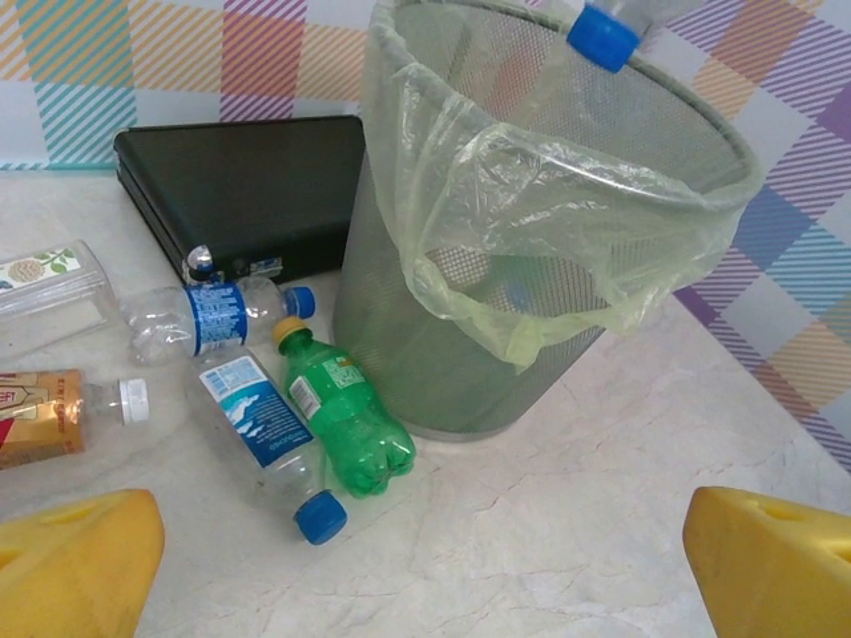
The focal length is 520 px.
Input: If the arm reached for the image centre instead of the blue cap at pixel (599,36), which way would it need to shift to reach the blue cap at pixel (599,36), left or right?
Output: right
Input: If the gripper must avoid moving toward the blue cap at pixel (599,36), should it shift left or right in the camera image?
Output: left
